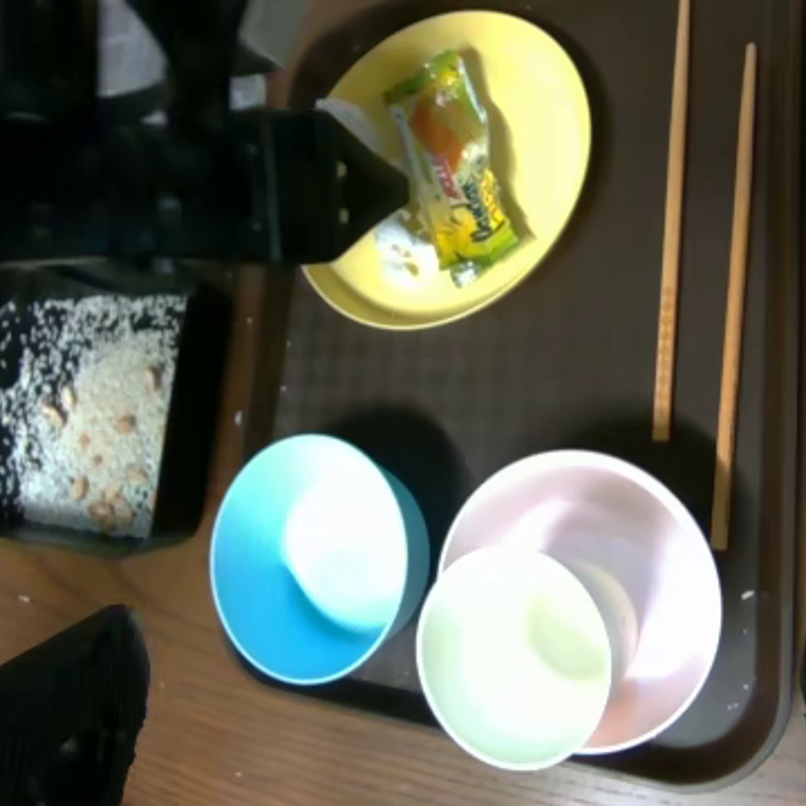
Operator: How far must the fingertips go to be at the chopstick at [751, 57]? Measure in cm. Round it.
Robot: My estimate: 35 centimetres.
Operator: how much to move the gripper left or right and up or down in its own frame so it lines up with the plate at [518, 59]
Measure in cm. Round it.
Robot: Shift 3 centimetres right and 8 centimetres up.
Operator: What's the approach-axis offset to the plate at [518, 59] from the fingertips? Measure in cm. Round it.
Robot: The plate at [518, 59]: 36 centimetres.
